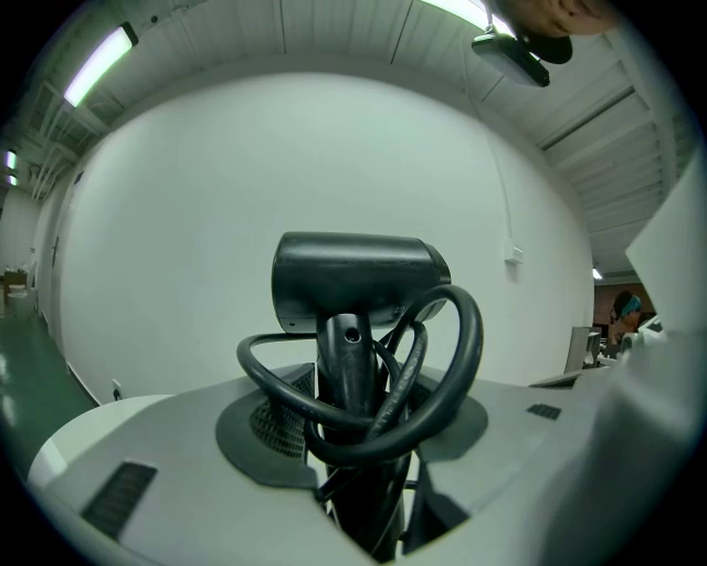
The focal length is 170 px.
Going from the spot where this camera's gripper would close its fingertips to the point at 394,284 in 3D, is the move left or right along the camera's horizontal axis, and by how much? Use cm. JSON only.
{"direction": "right", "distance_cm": 2.1}

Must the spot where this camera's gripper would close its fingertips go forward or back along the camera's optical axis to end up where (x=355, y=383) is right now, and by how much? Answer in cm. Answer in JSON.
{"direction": "back", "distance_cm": 1.9}

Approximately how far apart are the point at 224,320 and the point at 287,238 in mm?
474

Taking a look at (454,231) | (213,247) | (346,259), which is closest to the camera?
(346,259)

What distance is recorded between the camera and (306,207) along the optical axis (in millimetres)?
463

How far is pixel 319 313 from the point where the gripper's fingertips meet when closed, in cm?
4.5

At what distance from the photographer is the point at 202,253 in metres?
0.418

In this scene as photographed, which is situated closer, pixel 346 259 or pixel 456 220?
pixel 346 259

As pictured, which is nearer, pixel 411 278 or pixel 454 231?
pixel 411 278

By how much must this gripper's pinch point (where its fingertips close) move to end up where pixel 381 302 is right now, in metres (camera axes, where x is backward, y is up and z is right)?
(-0.003, 0.040, 0.012)

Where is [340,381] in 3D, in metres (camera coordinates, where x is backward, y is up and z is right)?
(-0.094, -0.061, -0.008)

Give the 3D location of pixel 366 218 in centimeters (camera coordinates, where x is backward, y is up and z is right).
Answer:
(-48.3, 19.5, 3.9)

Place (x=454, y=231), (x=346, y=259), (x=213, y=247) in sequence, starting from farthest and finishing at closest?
(x=454, y=231), (x=213, y=247), (x=346, y=259)

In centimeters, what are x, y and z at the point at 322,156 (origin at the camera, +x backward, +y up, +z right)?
(-47.8, 42.7, -10.5)

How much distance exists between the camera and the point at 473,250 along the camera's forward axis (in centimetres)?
52.7

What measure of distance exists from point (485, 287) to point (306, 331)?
664 mm

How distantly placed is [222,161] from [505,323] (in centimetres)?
125.9

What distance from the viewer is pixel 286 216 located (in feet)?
1.494

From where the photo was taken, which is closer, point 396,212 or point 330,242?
point 330,242

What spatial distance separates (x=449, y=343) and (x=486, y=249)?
38.7 cm

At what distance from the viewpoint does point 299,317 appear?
0.114 m

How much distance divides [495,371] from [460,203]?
0.692 m

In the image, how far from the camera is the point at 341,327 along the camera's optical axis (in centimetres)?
10.5

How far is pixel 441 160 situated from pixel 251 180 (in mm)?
713

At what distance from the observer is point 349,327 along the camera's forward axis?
10.5 cm

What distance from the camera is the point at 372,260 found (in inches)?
4.43

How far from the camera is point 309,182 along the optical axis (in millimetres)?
468
